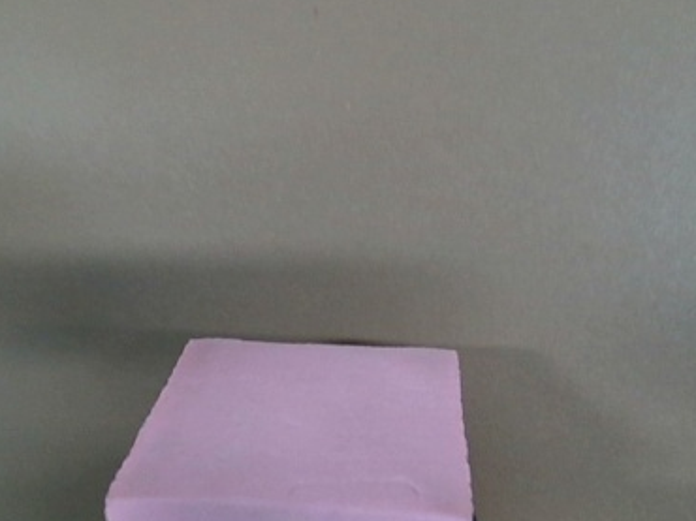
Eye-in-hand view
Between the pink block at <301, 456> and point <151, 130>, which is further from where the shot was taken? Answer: Comparing the pink block at <301, 456> and point <151, 130>, the more distant object is point <151, 130>.
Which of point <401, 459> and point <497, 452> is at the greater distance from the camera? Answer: Of point <401, 459> and point <497, 452>, the camera is farther from point <497, 452>.
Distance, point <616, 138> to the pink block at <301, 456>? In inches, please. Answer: Taking depth into account, point <616, 138> and the pink block at <301, 456> are 5.1 in apart.
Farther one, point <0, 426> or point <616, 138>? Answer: Between point <0, 426> and point <616, 138>, the greater distance from the camera belongs to point <0, 426>.
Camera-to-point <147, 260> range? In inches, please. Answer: The picture puts point <147, 260> at a depth of 9.0 in.
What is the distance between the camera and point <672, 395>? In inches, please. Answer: Looking through the camera, point <672, 395> is about 7.8 in away.
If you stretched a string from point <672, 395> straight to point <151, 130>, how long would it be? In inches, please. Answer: Point <151, 130> lies at a distance from point <672, 395> of about 6.7 in.
